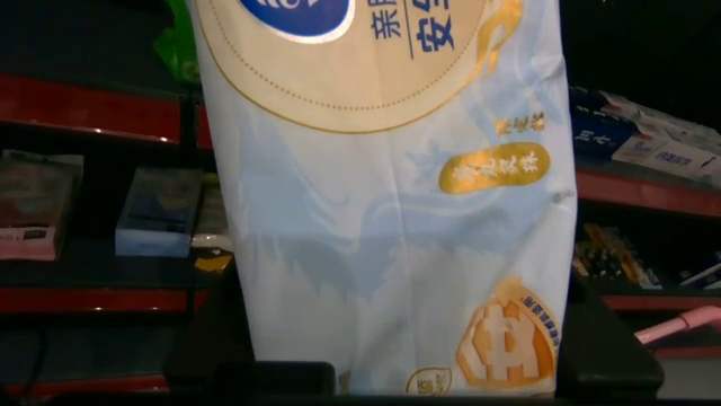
**Question:** From the camera's point of view, is the spot at pixel (150, 86) or the spot at pixel (80, 245) farther away?
**Answer:** the spot at pixel (80, 245)

**Question:** What depth does the camera see the spot at pixel (132, 64) at? Answer in cm.
**Answer:** 35.8 centimeters

**Question:** If I'm looking through this camera, how far away is the spot at pixel (611, 266)? Answer in cm.
**Answer:** 104.9 centimeters

**Question:** How far away does the spot at pixel (697, 344) sit from the point where this was shot? Answer in cm.
**Answer:** 146.0 centimeters

**Question:** What is the direct line distance between the spot at pixel (611, 266) and the spot at pixel (697, 344)? Answer in cm.
**Answer:** 83.7 centimeters

